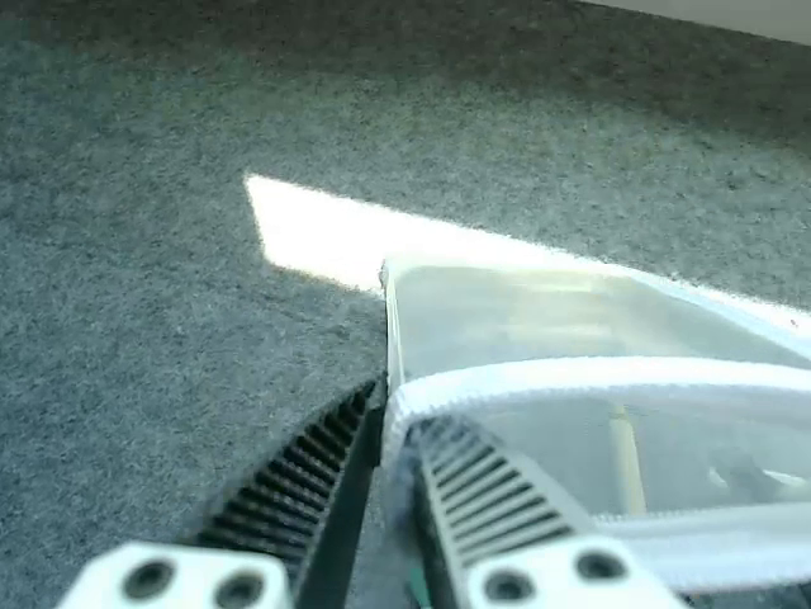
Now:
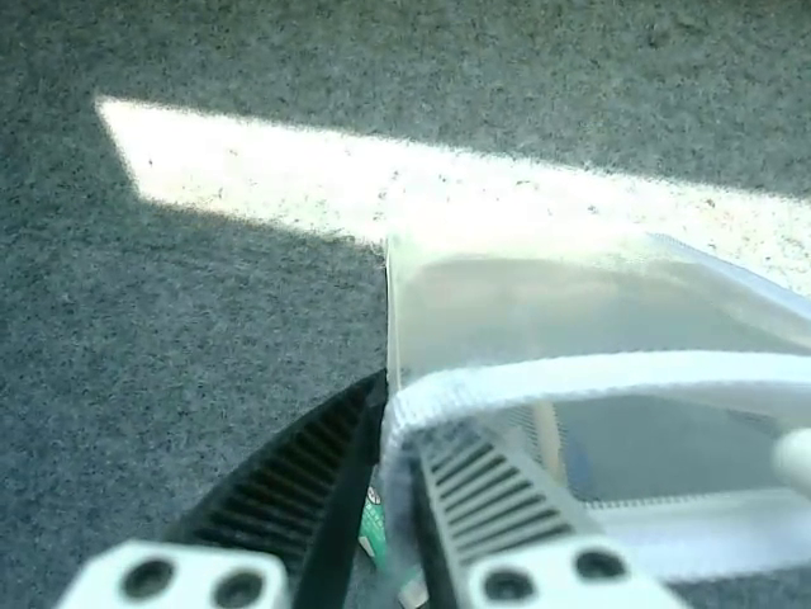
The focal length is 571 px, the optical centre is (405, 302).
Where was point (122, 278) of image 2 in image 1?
[234, 320]
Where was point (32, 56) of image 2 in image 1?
[201, 138]
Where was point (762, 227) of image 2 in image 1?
out of view
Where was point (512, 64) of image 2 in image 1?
[606, 188]
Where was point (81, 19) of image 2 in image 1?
[245, 117]
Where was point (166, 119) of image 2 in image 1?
[300, 197]
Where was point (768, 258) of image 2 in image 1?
out of view
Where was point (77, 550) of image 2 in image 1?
hidden
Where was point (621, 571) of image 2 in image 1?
on the gripper
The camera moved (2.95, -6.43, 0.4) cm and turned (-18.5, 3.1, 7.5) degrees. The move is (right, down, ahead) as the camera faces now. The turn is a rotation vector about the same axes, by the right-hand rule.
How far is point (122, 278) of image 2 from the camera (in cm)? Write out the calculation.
Same point in image 1: (234, 320)
Lens distortion: small
Without the rotation = (234, 320) rotated by (18.5, -3.1, -7.5) degrees = (184, 156)
Parallax in y = 156 - 278 = -122 px
Pixels from centre = 156 - 302 = -146 px
Depth = (focal length × move down - pixels from centre × move ahead) / parallax = (571 × (-6.43) - (-146) × 0.4) / (-122) = (-3671.53 - (-58.4)) / (-122) = -3613.13 / (-122) = 29.6 cm
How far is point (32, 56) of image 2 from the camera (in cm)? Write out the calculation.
Same point in image 1: (201, 138)
Lens distortion: small
Without the rotation = (201, 138) rotated by (18.5, -3.1, -7.5) degrees = (92, -59)
Parallax in y = -59 - 56 = -115 px
Pixels from centre = -59 - 302 = -361 px
Depth = (focal length × move down - pixels from centre × move ahead) / parallax = (571 × (-6.43) - (-361) × 0.4) / (-115) = (-3671.53 - (-144.4)) / (-115) = -3527.13 / (-115) = 30.7 cm
